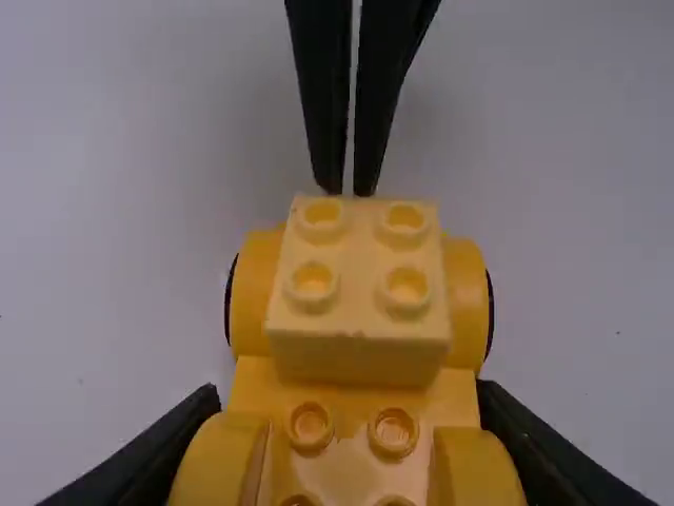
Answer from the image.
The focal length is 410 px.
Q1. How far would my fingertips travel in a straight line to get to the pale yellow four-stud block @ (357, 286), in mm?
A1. approximately 36 mm

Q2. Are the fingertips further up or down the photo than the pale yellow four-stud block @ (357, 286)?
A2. down

